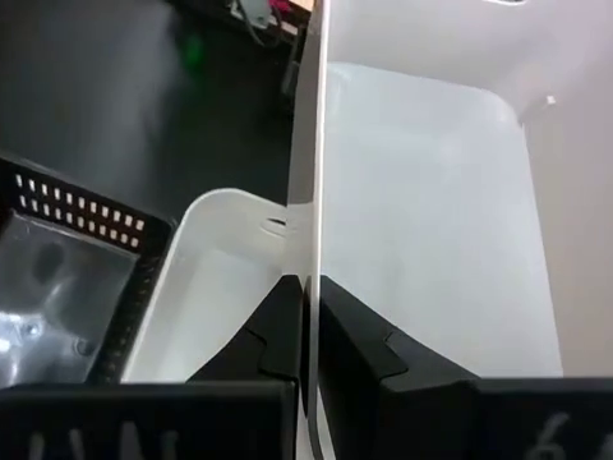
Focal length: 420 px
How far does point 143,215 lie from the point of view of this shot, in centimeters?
~23.9 centimeters
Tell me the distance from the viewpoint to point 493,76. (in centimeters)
~23.1 centimeters
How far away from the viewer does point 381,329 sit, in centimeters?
~7.8 centimeters
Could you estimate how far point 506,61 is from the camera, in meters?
~0.224 meters
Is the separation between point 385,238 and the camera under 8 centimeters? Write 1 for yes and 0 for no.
0
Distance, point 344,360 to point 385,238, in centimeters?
~11.9 centimeters
